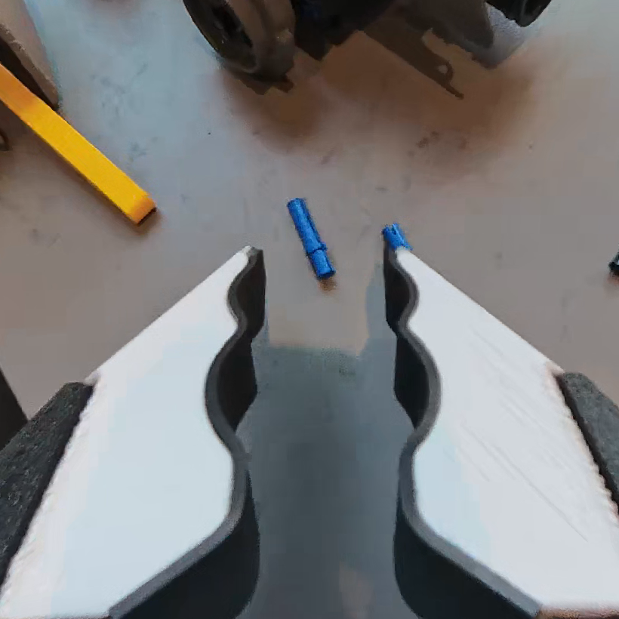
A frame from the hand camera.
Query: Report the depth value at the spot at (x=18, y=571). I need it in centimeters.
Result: Maybe 6.7 centimeters.
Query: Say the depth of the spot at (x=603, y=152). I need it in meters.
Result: Estimated at 0.171 meters.
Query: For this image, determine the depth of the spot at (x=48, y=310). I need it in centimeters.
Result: Maybe 17.2 centimeters.
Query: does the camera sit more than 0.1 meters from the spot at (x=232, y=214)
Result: yes
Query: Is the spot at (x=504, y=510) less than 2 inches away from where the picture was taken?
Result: no
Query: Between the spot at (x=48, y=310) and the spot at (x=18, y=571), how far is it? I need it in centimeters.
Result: Somewhere around 11.6 centimeters.
